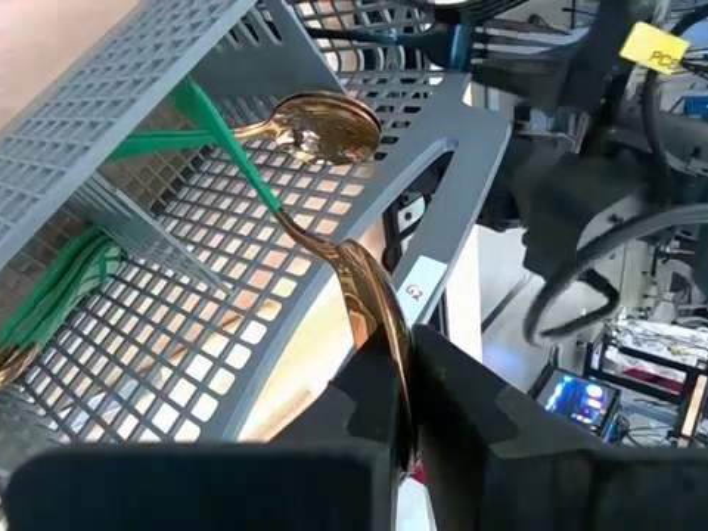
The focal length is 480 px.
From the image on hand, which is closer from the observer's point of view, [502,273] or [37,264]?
[37,264]

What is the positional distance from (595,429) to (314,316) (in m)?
3.217

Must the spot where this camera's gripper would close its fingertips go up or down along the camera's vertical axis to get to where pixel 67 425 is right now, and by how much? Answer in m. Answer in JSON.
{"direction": "down", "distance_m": 0.054}

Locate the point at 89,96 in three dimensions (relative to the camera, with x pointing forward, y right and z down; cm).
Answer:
(19.3, -10.6, -6.8)

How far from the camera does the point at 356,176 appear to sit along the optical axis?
0.742 feet

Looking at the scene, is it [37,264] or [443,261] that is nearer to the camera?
[443,261]

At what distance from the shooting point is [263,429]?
417 millimetres

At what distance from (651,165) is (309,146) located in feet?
0.568

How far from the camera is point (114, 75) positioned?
19.6cm

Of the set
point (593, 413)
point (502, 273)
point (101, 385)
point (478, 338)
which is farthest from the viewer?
point (593, 413)

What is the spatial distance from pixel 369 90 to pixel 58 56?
0.161 m

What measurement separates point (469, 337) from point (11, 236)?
24.60 inches

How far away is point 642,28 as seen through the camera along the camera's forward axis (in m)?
0.204

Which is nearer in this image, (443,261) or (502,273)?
(443,261)

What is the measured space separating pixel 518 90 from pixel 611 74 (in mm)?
44

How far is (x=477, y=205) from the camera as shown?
188mm

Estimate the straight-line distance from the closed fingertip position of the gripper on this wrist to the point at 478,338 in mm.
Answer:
639

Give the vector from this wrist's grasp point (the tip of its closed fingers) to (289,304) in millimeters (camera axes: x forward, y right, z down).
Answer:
(91, -39, -2)

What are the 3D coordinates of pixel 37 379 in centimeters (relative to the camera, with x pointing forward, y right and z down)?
(25.2, -16.5, 6.0)

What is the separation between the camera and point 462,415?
0.218ft

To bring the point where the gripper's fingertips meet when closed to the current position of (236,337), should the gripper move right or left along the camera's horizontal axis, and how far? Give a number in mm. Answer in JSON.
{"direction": "left", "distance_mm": 62}

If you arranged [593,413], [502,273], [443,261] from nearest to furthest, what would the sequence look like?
[443,261]
[502,273]
[593,413]

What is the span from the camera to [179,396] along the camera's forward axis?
19.9 centimetres

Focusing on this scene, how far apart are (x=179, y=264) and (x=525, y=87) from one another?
7.67 inches

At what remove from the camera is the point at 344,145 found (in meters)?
0.221

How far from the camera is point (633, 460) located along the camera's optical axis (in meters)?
0.035

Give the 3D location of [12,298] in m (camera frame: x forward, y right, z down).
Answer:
(0.246, -0.174, 0.017)
